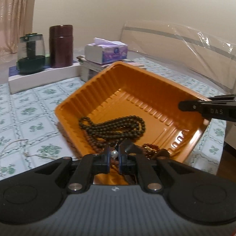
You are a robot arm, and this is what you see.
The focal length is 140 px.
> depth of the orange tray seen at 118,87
Roughly 0.352 metres from the viewpoint.
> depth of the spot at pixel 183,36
Roughly 1.137 metres from the viewpoint.
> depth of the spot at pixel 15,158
Roughly 0.198 metres from the viewpoint.
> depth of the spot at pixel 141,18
Roughly 1.419 metres from the viewpoint.
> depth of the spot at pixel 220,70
Roughly 0.978 metres from the viewpoint.
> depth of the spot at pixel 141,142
Roughly 0.254 metres from the viewpoint.
